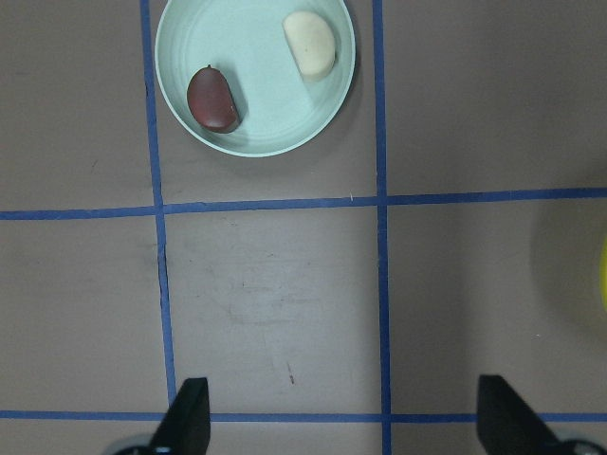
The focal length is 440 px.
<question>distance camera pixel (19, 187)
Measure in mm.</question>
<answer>490 mm</answer>
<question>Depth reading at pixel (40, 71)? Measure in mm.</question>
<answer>475 mm</answer>
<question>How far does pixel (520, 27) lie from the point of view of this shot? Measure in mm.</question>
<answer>430 mm</answer>
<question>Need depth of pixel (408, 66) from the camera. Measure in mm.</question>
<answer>443 mm</answer>
